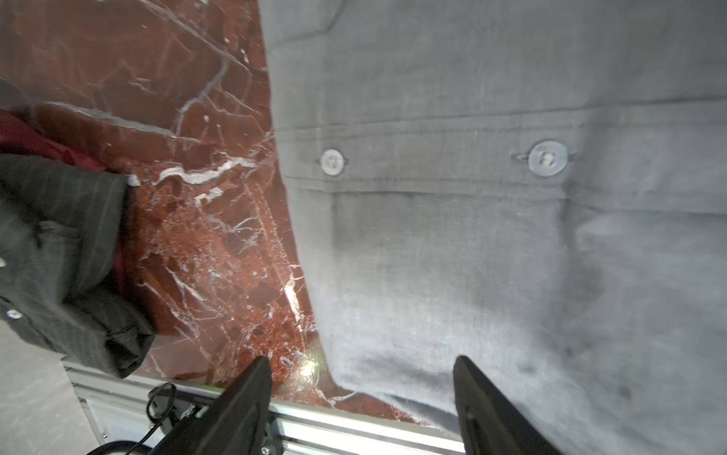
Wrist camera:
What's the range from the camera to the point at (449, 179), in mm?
114 mm.
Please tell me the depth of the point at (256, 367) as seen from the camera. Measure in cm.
8.6 cm.
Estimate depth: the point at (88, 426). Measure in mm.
447 mm.
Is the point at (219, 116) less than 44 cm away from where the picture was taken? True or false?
True.
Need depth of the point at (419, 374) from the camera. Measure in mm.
143 mm.
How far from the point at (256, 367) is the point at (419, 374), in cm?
9.5 cm.
